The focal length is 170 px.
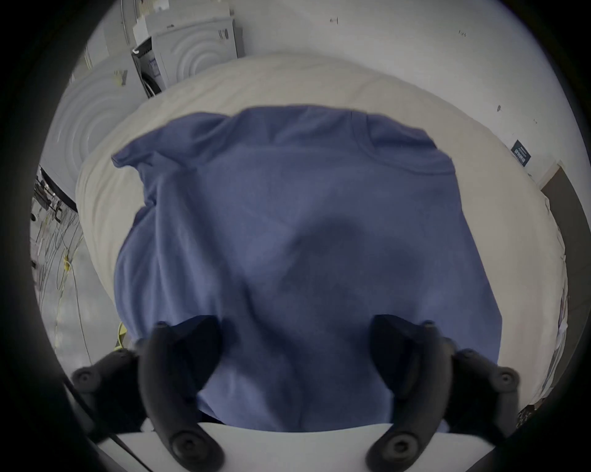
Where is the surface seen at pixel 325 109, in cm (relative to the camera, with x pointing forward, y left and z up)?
(18.2, -3.7, 16.2)

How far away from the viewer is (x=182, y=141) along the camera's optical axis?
15.5cm

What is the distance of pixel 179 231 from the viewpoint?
0.410 ft

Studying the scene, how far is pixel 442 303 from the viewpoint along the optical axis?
0.11 meters

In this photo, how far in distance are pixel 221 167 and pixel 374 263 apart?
173 millimetres

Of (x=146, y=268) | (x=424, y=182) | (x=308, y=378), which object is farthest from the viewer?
(x=424, y=182)

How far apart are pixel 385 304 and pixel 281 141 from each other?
190 millimetres

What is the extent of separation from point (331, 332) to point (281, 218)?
0.306ft

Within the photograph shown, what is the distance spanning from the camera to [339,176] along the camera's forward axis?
15.8 centimetres

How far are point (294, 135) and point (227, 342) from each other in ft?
0.68

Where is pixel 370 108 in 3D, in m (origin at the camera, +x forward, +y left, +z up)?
(0.237, -0.132, 0.228)

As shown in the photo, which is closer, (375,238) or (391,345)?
(391,345)

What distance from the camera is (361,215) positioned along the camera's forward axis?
0.466 ft

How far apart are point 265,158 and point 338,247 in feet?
0.38

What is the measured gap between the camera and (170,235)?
0.403ft

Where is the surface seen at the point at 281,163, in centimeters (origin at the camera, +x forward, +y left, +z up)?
(16.4, 1.4, 7.3)

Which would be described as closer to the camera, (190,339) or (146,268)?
(190,339)

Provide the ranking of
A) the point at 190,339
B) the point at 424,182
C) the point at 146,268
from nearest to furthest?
the point at 190,339 < the point at 146,268 < the point at 424,182

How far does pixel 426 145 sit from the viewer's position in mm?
167

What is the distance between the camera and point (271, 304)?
113 millimetres

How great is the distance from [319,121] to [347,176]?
8.4 cm

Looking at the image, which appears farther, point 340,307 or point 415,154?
point 415,154

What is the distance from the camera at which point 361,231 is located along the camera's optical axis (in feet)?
0.45
